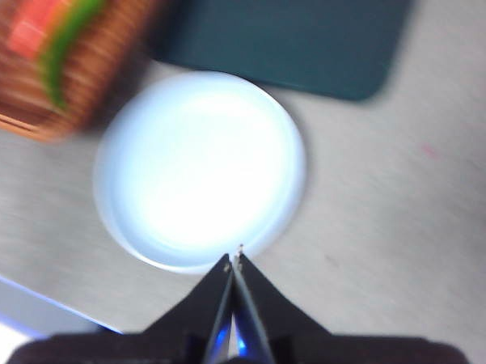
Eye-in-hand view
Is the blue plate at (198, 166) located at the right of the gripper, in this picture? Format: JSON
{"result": false}

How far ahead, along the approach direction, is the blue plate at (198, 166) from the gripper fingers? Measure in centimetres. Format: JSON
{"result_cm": 25.5}

